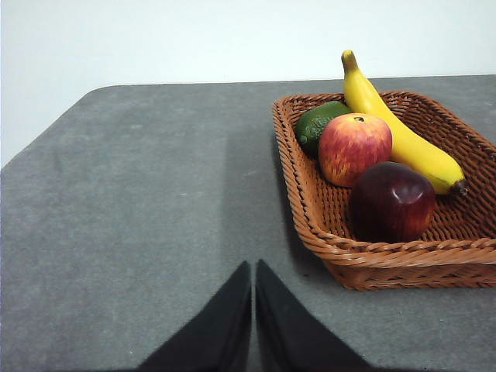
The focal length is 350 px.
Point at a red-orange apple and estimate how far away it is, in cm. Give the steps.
Pixel: (355, 141)
Opposite edges: (321, 168), (384, 122)
Size in pixels = √((384 - 321)² + (168 - 122)²) = 78 px
Real size ≈ 7.3 cm
Distance from the camera = focal length × real size / size in pixels = 350 × 7.3 / 78 = 32.8 cm
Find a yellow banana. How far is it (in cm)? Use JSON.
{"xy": [414, 151], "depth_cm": 34.5}
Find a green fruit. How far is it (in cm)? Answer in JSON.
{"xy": [311, 125], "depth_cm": 38.6}
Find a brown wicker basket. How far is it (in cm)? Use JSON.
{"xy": [453, 255], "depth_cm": 20.7}
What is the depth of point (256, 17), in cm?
64.4
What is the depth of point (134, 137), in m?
0.494
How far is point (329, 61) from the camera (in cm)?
69.8
